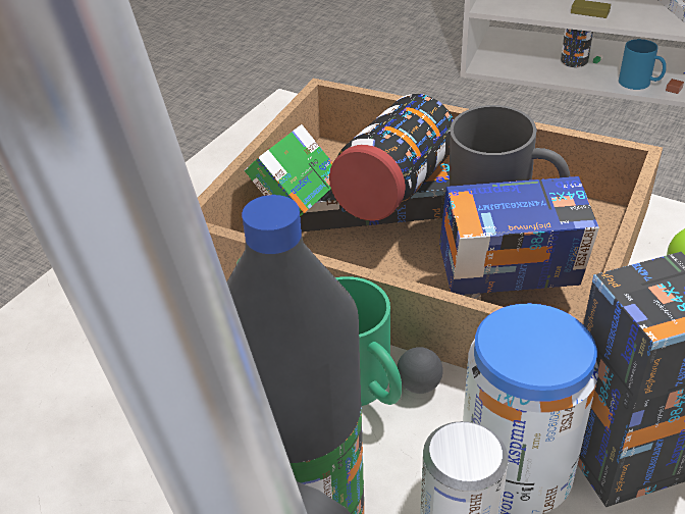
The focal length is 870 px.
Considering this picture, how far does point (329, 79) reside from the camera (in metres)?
2.591

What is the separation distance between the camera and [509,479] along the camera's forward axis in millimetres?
630

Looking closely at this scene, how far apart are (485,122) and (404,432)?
0.321 metres

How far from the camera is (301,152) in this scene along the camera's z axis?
90.7 cm

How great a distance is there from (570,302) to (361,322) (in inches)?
8.19

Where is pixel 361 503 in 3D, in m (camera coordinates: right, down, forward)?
(0.013, 0.170, 0.600)

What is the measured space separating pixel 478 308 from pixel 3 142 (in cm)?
51.0

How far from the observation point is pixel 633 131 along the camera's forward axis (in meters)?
2.316

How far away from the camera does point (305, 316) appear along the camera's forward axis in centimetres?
46.4

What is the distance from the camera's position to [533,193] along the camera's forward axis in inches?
30.66

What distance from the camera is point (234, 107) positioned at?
248.7 centimetres

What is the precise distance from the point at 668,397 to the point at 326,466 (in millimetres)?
241

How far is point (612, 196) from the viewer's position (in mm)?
943

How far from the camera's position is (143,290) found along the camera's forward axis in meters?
0.309

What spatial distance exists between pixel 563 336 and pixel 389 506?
0.635 feet

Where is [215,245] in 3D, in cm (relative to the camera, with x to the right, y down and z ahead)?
(-12.1, -1.1, 82.4)

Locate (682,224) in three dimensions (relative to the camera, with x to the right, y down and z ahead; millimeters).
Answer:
(355, -34, 919)
